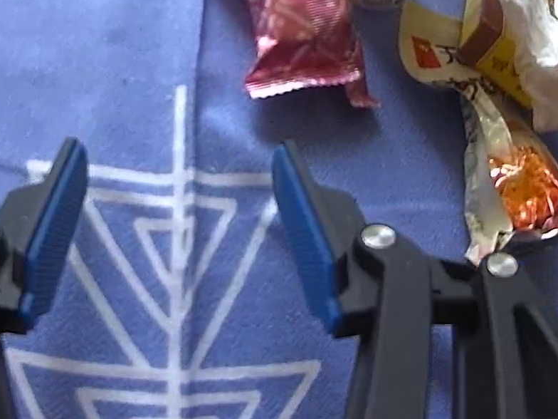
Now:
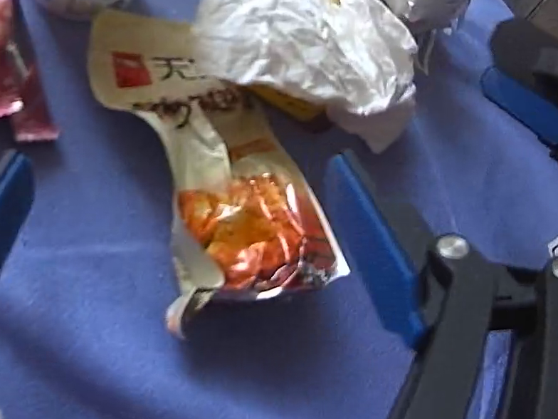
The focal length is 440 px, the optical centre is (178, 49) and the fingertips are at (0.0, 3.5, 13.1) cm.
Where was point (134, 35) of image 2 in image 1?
[423, 24]
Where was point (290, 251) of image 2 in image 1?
[554, 205]
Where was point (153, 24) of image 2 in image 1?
[432, 16]
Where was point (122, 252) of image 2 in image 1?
[428, 209]
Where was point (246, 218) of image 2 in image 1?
[524, 177]
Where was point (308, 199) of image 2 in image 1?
[557, 168]
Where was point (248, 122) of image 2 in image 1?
[508, 104]
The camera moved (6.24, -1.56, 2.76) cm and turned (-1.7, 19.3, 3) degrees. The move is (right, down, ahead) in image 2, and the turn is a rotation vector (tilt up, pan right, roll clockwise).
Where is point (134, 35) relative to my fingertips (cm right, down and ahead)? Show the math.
Same point in image 1: (423, 24)
Lens distortion: too large to triangulate
Depth by eye ~ 17.4 cm
Right of the camera = (x - centre x) * depth / focal length = (134 - 178) * 17.4 / 440 = -1.7 cm
Down from the camera = (y - centre y) * depth / focal length = (35 - 49) * 17.4 / 440 = -0.6 cm
From the fingertips = (right, down, depth) - fingertips = (-1.7, -0.6, 17.4) - (0.0, 3.5, 13.1) = (-1.7, -4.1, 4.3) cm
Between the fingers? no
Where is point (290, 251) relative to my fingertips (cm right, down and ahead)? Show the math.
Same point in image 1: (554, 205)
Lens distortion: too large to triangulate
Depth by eye ~ 12.4 cm
Right of the camera ~ 3.5 cm
Down from the camera ~ 6.3 cm
From the fingertips = (right, down, depth) - fingertips = (3.5, 6.3, 12.4) - (0.0, 3.5, 13.1) = (3.5, 2.8, -0.7) cm
Between the fingers? no
